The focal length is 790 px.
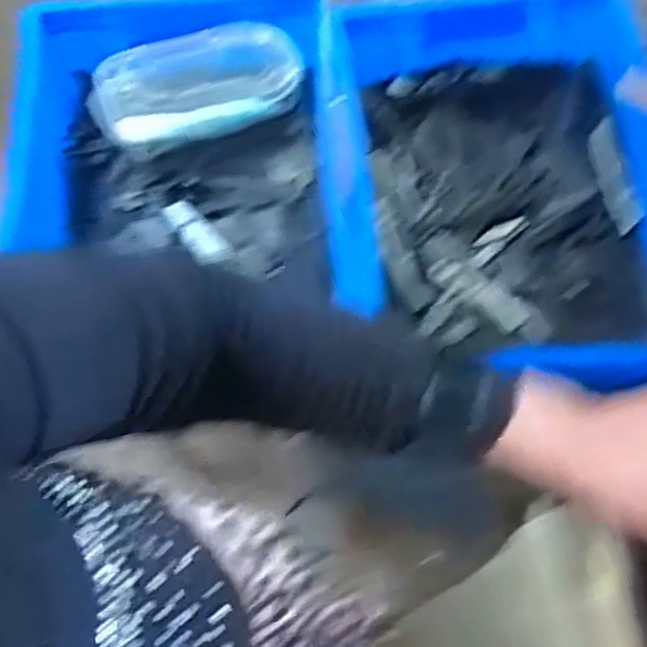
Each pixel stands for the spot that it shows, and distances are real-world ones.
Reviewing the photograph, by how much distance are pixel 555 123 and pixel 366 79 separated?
0.212 metres

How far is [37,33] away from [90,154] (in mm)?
128

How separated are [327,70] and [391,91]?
0.098 meters

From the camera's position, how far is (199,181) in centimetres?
80.5

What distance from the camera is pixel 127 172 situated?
2.662 feet

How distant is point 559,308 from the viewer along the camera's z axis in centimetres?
71.0

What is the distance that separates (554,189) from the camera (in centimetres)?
75.9

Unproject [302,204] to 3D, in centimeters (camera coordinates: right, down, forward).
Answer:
(-1.9, -12.2, 80.2)

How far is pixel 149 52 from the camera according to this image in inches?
32.13

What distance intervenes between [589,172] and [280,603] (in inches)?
23.94

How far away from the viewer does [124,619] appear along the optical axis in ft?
0.838

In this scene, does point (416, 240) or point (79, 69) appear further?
point (79, 69)

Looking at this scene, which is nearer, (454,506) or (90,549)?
(90,549)

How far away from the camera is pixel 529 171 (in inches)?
30.16

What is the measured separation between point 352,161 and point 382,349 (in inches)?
15.77

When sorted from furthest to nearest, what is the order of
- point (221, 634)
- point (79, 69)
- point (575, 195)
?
point (79, 69) > point (575, 195) > point (221, 634)

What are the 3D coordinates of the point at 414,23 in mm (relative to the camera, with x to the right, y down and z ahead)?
(92, -302, 769)

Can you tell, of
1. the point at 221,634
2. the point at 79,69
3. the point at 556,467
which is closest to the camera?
the point at 221,634

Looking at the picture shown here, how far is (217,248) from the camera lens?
811 millimetres

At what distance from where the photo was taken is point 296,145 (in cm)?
80.6

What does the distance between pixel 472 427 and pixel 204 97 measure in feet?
1.642

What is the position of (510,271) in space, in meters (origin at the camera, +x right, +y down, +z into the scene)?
(0.179, -0.050, 0.732)

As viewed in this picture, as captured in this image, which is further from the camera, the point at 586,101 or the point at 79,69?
the point at 79,69
